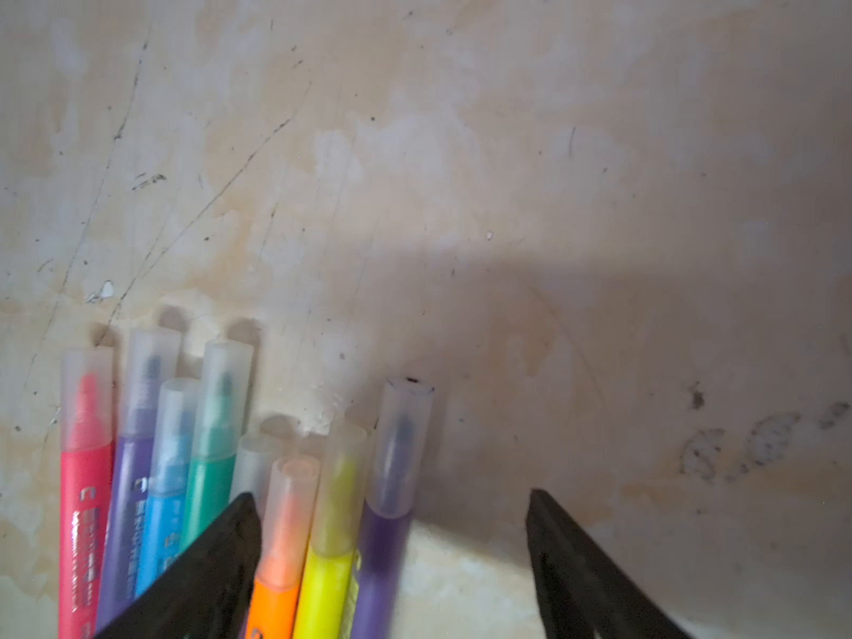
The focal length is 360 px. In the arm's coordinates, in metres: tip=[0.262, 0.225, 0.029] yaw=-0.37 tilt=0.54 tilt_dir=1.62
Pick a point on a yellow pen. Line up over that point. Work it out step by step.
Yellow pen: pixel (348, 444)
Spot straight below the gripper: (410, 481)
Offset right in the picture: about -0.022 m
Offset up in the picture: about 0.009 m
Picture right, in the arm's axes = (cos(yaw), sin(yaw)) = (cos(-0.37), sin(-0.37)) = (0.932, -0.362)
Picture up, in the arm's axes = (-sin(yaw), cos(yaw)) = (0.362, 0.932)
Move = offset right * picture right + offset up * picture up = -0.022 * (0.932, -0.362) + 0.009 * (0.362, 0.932) = (-0.017, 0.016) m
Target = tip + move = (0.262, 0.225) + (-0.017, 0.016) = (0.245, 0.241) m
Length of the move = sqrt((-0.017)^2 + 0.016^2) = 0.023 m
Lined up to begin with (within 0.02 m)? 0.023 >= 0.02, so no
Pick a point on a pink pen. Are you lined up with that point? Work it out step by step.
Pink pen: pixel (85, 433)
Spot straight below the gripper: (410, 481)
Offset right in the picture: about -0.126 m
Offset up in the picture: about 0.007 m
Picture right, in the arm's axes = (cos(yaw), sin(yaw)) = (cos(-0.37), sin(-0.37)) = (0.932, -0.362)
Picture up, in the arm's axes = (-sin(yaw), cos(yaw)) = (0.362, 0.932)
Move = offset right * picture right + offset up * picture up = -0.126 * (0.932, -0.362) + 0.007 * (0.362, 0.932) = (-0.115, 0.052) m
Target = tip + move = (0.262, 0.225) + (-0.115, 0.052) = (0.147, 0.277) m
Length of the move = sqrt((-0.115)^2 + 0.052^2) = 0.126 m
Lined up (within 0.02 m)? 0.126 >= 0.02, so no
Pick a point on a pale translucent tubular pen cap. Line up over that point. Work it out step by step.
Pale translucent tubular pen cap: pixel (85, 398)
Spot straight below the gripper: (410, 481)
Offset right in the picture: about -0.127 m
Offset up in the picture: about 0.020 m
Picture right, in the arm's axes = (cos(yaw), sin(yaw)) = (cos(-0.37), sin(-0.37)) = (0.932, -0.362)
Picture up, in the arm's axes = (-sin(yaw), cos(yaw)) = (0.362, 0.932)
Move = offset right * picture right + offset up * picture up = -0.127 * (0.932, -0.362) + 0.020 * (0.362, 0.932) = (-0.111, 0.065) m
Target = tip + move = (0.262, 0.225) + (-0.111, 0.065) = (0.151, 0.290) m
Length of the move = sqrt((-0.111)^2 + 0.065^2) = 0.129 m
Lined up to begin with (within 0.02 m)? 0.129 >= 0.02, so no
